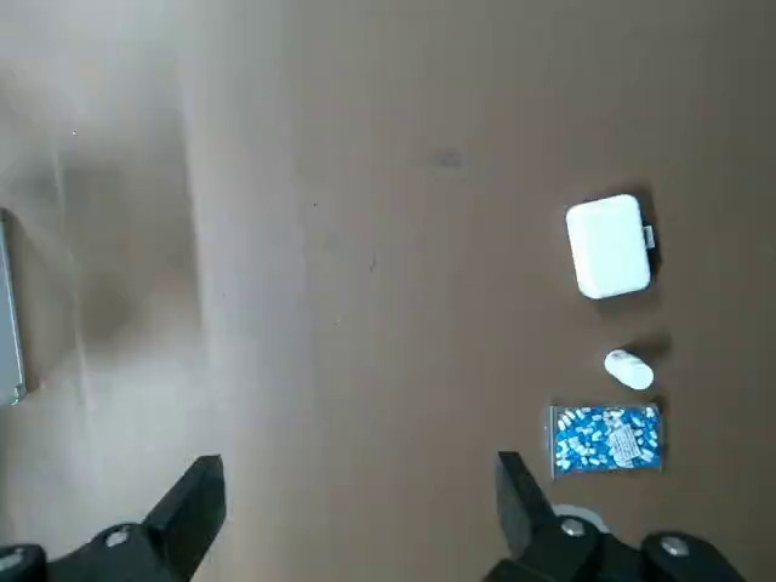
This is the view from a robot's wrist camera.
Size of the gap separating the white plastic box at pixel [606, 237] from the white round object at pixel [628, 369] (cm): 7cm
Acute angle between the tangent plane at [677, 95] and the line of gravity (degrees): 90°
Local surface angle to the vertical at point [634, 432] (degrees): 85°
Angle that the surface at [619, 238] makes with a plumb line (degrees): 89°
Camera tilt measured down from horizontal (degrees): 83°
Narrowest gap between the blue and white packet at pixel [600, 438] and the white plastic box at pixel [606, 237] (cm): 14cm
